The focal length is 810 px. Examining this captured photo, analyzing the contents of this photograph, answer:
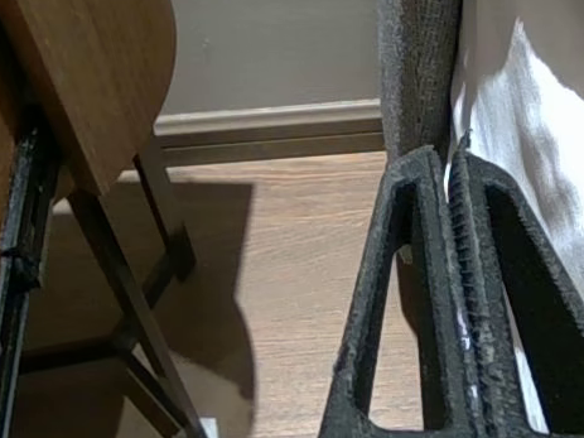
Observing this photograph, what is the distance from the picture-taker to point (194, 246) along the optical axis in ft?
3.33

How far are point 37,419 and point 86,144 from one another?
21.55 inches

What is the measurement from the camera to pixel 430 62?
0.50m

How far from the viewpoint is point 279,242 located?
1.01 metres

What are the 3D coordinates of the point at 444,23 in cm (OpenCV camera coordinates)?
(9.2, -11.7, 47.3)

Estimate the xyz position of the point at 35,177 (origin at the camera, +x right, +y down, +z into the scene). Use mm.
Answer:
(-123, -21, 402)

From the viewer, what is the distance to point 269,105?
3.264 feet

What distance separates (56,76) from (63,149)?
0.05m

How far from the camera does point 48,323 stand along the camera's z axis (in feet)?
2.85

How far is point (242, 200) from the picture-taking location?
3.479 feet

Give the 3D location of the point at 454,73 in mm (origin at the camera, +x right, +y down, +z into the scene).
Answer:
(105, -93, 505)

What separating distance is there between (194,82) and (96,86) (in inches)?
21.73

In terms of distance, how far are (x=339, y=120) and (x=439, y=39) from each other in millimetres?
535

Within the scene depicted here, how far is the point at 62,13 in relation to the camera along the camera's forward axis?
388 mm

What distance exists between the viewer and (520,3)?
15.18 inches

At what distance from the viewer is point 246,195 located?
1.07 m
